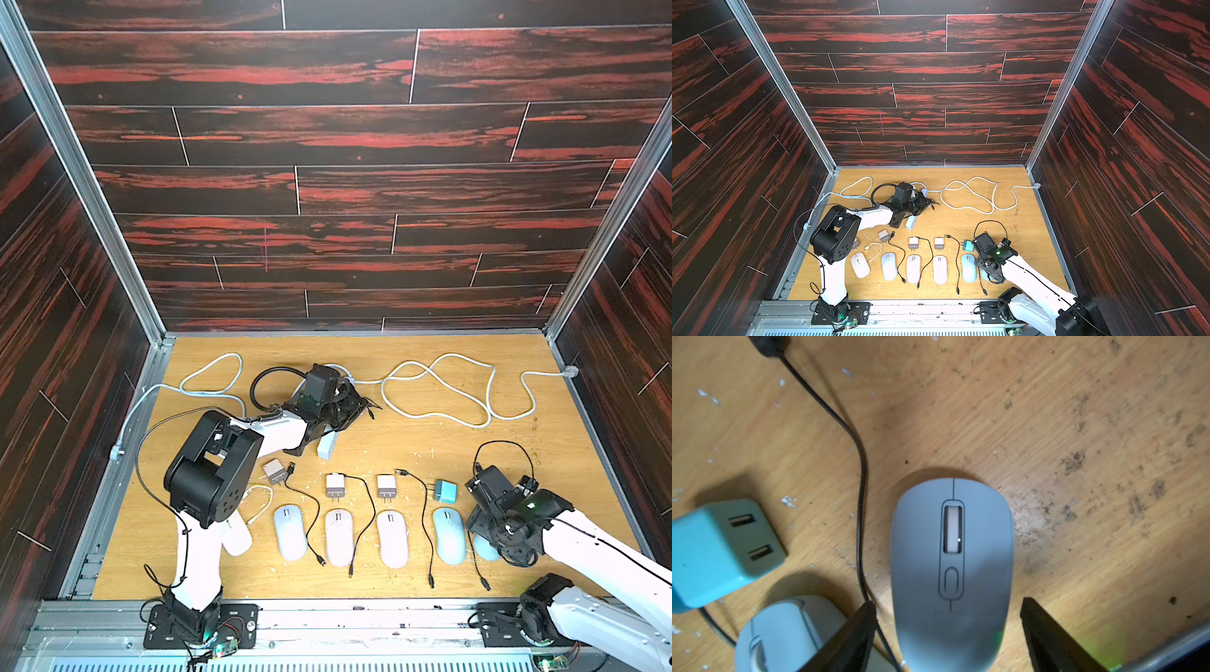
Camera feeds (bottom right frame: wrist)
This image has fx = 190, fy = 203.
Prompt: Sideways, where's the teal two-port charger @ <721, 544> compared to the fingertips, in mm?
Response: Left by 111 mm.

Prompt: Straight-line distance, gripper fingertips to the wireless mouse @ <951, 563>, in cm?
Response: 2.9 cm.

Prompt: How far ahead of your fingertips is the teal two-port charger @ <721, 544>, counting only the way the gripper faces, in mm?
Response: 9 mm.

